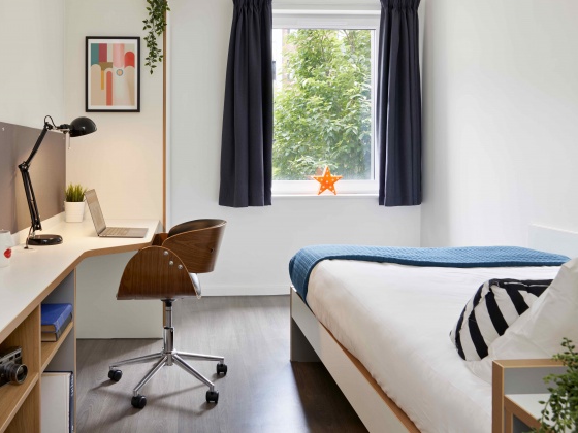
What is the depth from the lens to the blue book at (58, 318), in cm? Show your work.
Edges: (40, 315), (71, 315)
True span across the line of sight ≈ 11.5 cm
Span in pixels = 71 − 40 = 31 px
Focal length ≈ 560 px
Distance from the camera = focal length × true span / span in pixels = 560 × 11.5 / 31 = 207.7 cm
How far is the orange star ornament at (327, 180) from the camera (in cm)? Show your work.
Edges: (312, 176), (342, 176)
True span across the line of sight ≈ 26.1 cm
Span in pixels = 342 − 312 = 30 px
Distance from the camera = focal length × true span / span in pixels = 560 × 26.1 / 30 = 487.2 cm
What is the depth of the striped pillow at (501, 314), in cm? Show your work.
Edges: (536, 280), (464, 360)
True span across the line of sight ≈ 29.6 cm
Span in pixels = √((536 − 464)² + (360 − 280)²) = 108 px
Distance from the camera = focal length × true span / span in pixels = 560 × 29.6 / 108 = 153.5 cm
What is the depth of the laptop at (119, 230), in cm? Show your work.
Edges: (84, 192), (145, 237)
True span across the line of sight ≈ 40.8 cm
Span in pixels = √((145 − 84)² + (237 − 192)²) = 76 px
Distance from the camera = focal length × true span / span in pixels = 560 × 40.8 / 76 = 300.6 cm
